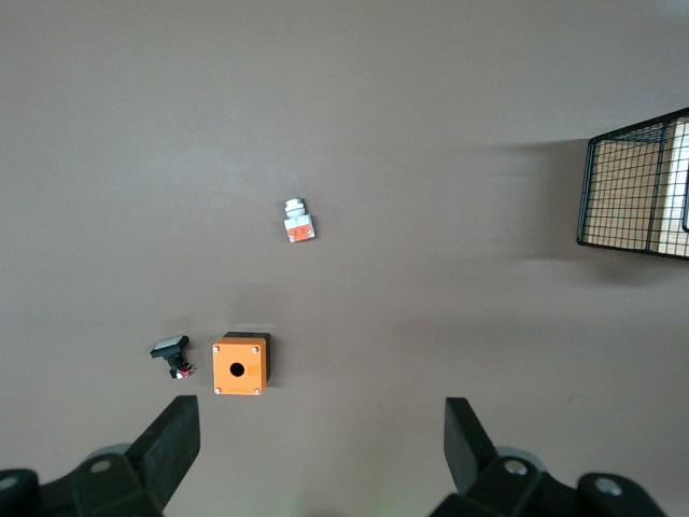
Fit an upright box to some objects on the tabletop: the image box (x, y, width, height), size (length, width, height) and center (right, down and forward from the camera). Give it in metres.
orange box: [213, 332, 57, 63], [0.087, 0.078, 0.060], [-0.151, 0.154, 0.637] m

